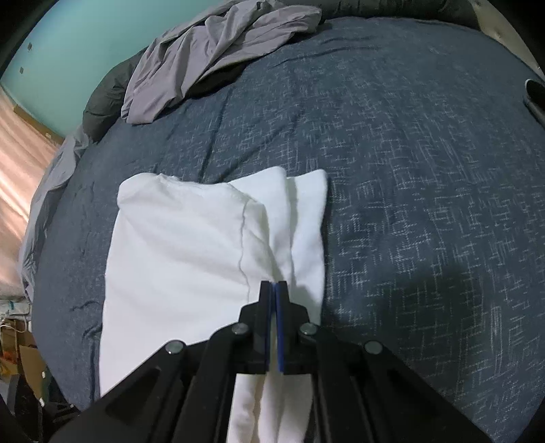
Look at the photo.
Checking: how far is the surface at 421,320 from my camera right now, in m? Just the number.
0.093
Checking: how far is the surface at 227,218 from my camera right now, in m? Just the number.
0.145
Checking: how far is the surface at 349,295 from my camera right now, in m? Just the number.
0.114
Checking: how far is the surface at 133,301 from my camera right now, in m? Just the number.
0.159
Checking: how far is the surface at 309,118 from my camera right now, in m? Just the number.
0.187
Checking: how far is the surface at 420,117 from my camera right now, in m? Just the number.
0.139
